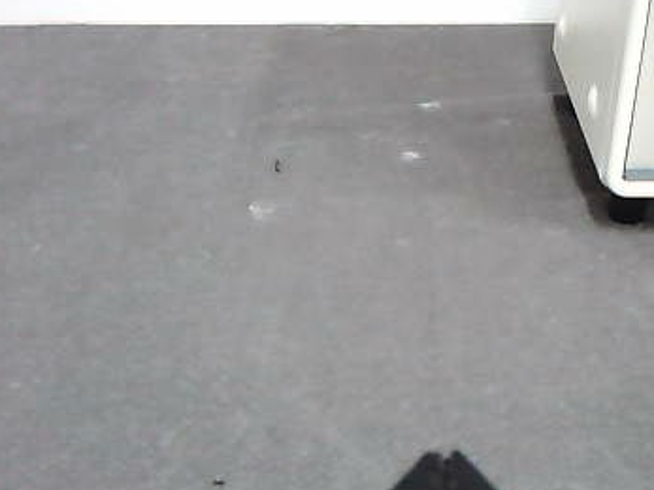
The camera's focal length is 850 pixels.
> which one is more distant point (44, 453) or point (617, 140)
point (617, 140)
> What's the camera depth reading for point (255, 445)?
11.7 inches
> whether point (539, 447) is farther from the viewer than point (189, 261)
no
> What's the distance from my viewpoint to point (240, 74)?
24.3 inches
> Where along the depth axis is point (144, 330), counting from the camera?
14.1 inches
